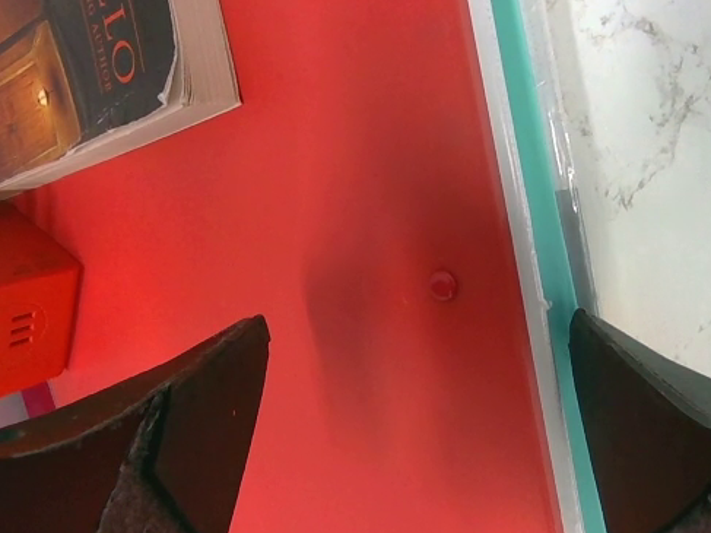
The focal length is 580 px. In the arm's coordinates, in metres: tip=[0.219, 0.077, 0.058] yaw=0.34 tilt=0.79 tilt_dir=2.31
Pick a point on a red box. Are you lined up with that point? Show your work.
Red box: pixel (13, 298)
Spot straight below the gripper: (424, 322)
Error right in the image ≈ -0.168 m
Error up in the image ≈ -0.006 m (measured in the arm's xy plane; from this camera angle, the point appears above the landing spot)
Image right, in the arm's axes = (cos(yaw), sin(yaw)) = (cos(0.34), sin(0.34)) = (0.943, 0.333)
Image up, in the arm's axes = (-sin(yaw), cos(yaw)) = (-0.333, 0.943)
Move = error right × image right + error up × image up = -0.168 × (0.943, 0.333) + (-0.006) × (-0.333, 0.943) = (-0.156, -0.062) m
New position = tip + move = (0.219, 0.077) + (-0.156, -0.062) = (0.063, 0.015) m
Distance to move = √((-0.156)² + (-0.062)²) = 0.168 m
Lined up (within 0.02 m)? 0.168 ≥ 0.02, so no
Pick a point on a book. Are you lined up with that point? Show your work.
Book: pixel (88, 48)
Spot straight below the gripper: (424, 322)
Error right in the image ≈ -0.108 m
Error up in the image ≈ 0.079 m
Image right, in the arm's axes = (cos(yaw), sin(yaw)) = (cos(0.34), sin(0.34)) = (0.943, 0.333)
Image up, in the arm's axes = (-sin(yaw), cos(yaw)) = (-0.333, 0.943)
Move = error right × image right + error up × image up = -0.108 × (0.943, 0.333) + 0.079 × (-0.333, 0.943) = (-0.128, 0.039) m
New position = tip + move = (0.219, 0.077) + (-0.128, 0.039) = (0.091, 0.116) m
Distance to move = √((-0.128)² + 0.039²) = 0.134 m
Lined up (within 0.02 m)? 0.134 ≥ 0.02, so no
